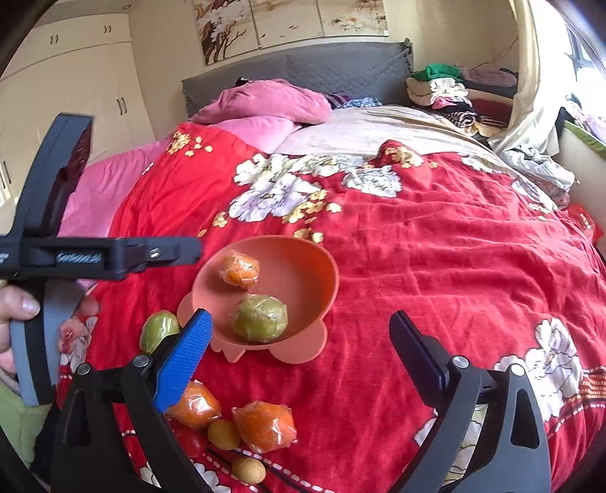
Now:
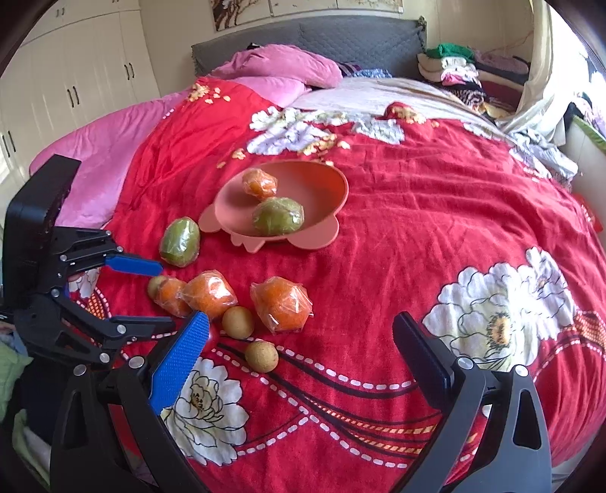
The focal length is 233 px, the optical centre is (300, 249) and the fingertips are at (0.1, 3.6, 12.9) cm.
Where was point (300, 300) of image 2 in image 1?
[282, 431]
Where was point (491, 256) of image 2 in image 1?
[497, 350]
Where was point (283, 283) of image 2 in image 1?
[264, 411]
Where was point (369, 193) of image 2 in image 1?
[363, 276]
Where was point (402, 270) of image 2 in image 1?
[396, 386]
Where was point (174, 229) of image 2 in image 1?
[151, 327]
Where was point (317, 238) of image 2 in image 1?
[302, 351]
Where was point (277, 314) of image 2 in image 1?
[259, 444]
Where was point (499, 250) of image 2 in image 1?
[507, 338]
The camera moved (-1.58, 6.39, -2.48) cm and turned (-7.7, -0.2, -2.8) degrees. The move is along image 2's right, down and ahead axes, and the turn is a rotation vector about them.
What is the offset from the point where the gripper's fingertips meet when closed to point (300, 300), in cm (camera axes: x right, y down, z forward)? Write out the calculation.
Match in image 1: (282, 431)
Lens distortion: too large to triangulate
Depth ≈ 15.2 cm
Right of the camera = (x - centre x) · depth / focal length = (300 - 300) · 15.2 / 233 = 0.0 cm
Down from the camera = (y - centre y) · depth / focal length = (300 - 249) · 15.2 / 233 = 3.3 cm
From the fingertips = (right, down, depth) - fingertips = (0.0, 3.3, 15.2) - (0.1, 3.6, 12.9) = (-0.1, -0.3, 2.3) cm
Between the fingers? no
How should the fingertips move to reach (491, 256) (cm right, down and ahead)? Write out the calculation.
Match in image 1: (497, 350)
Lens distortion: too large to triangulate
Depth ≈ 15.4 cm
Right of the camera ≈ 16.8 cm
Down from the camera ≈ 0.6 cm
From the fingertips = (right, down, depth) - fingertips = (16.8, 0.6, 15.4) - (0.1, 3.6, 12.9) = (16.7, -3.0, 2.5) cm
Between the fingers? no
